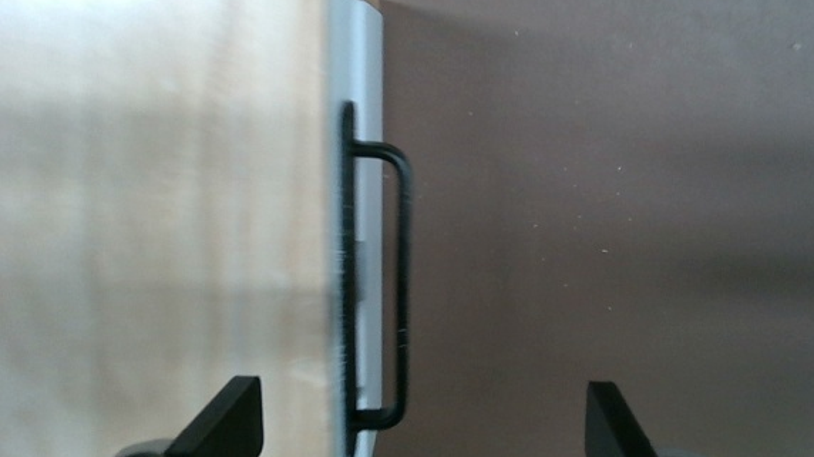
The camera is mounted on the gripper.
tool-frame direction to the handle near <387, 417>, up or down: down
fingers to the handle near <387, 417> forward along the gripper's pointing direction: 0.14 metres
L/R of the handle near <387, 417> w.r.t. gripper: left
